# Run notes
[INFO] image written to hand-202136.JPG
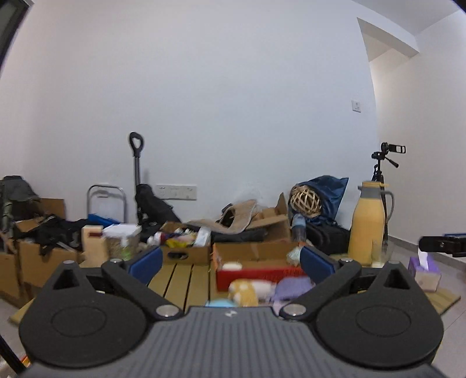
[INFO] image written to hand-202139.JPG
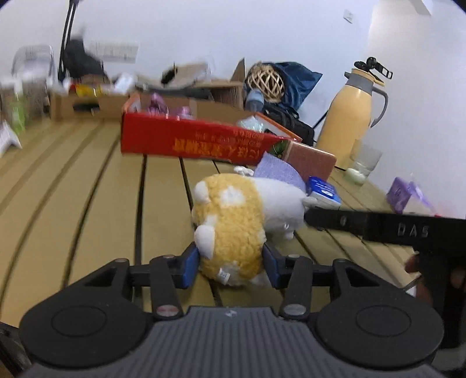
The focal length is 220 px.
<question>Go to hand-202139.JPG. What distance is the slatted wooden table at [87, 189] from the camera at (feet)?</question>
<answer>0.7 feet</answer>
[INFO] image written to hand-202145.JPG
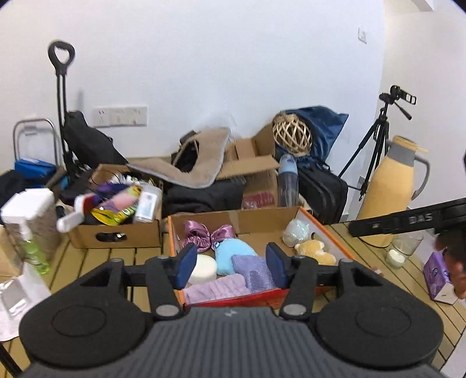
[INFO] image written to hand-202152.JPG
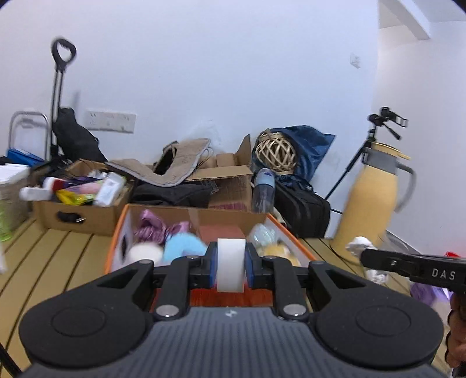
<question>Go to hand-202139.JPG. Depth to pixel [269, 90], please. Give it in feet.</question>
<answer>3.1 feet</answer>
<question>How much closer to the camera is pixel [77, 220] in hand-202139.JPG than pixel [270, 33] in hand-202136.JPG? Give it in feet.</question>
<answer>3.6 feet</answer>
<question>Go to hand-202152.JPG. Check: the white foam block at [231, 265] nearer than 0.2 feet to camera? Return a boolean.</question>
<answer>False</answer>
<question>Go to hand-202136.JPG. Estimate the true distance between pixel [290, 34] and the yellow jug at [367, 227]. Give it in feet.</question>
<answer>4.9 feet</answer>
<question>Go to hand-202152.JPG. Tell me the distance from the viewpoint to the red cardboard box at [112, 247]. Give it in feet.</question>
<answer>0.9 feet</answer>
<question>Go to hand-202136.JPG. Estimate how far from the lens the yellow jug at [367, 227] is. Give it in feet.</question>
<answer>2.2 feet</answer>
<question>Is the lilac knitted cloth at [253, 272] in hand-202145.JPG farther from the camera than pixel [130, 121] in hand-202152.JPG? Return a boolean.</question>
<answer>False</answer>
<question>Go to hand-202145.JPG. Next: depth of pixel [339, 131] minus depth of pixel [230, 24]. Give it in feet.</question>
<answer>0.5 feet</answer>
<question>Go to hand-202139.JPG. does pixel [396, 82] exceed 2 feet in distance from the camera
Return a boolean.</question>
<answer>True</answer>
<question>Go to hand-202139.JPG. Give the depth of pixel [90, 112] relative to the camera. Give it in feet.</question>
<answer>1.3 feet</answer>
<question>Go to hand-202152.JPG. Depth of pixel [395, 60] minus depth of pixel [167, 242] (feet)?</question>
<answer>2.5 feet</answer>
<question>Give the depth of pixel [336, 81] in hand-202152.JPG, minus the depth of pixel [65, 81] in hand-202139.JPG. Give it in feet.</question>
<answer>2.2 feet</answer>
